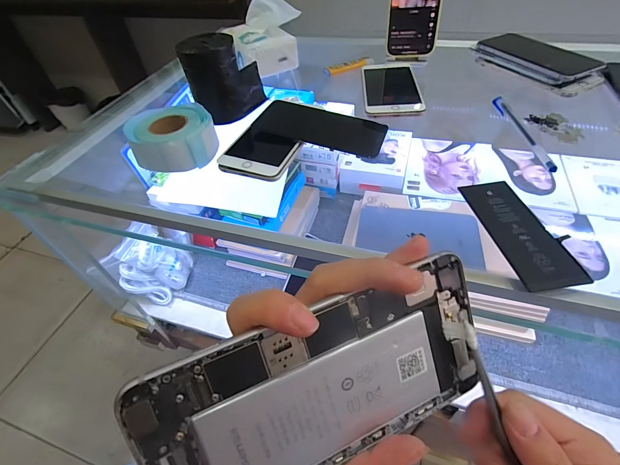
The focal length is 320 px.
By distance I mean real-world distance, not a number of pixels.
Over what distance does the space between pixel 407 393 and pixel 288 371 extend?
0.065m

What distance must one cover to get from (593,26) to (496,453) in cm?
211.3

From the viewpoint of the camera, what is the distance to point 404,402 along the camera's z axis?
156mm

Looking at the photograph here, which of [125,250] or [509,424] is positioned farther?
[125,250]

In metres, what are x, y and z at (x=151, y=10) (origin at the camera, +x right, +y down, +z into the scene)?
(-0.861, -1.209, 1.717)

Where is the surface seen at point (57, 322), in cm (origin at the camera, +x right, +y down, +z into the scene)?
(-105.5, 37.7, 131.6)

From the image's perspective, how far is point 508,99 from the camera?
0.828 m

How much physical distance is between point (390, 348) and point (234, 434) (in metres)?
0.077

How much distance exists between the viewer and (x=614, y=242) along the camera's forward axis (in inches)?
20.60

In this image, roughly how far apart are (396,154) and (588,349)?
0.467 m

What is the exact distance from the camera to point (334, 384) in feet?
0.464

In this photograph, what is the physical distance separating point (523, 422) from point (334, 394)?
94 mm

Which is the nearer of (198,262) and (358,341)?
(358,341)

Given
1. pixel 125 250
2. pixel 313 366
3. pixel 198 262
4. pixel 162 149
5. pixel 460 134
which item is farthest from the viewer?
pixel 460 134

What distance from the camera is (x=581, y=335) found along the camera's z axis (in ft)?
1.563

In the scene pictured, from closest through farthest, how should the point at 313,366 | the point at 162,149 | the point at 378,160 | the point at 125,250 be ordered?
the point at 313,366, the point at 162,149, the point at 125,250, the point at 378,160

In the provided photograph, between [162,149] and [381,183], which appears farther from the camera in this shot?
[381,183]

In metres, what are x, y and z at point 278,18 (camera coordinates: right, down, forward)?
(-0.051, -0.347, 0.512)

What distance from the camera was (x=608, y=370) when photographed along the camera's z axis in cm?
44.5

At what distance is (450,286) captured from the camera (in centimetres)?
15.5

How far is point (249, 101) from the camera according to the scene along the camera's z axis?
0.432 metres

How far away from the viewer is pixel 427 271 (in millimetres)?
152

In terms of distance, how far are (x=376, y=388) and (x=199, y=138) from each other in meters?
0.306
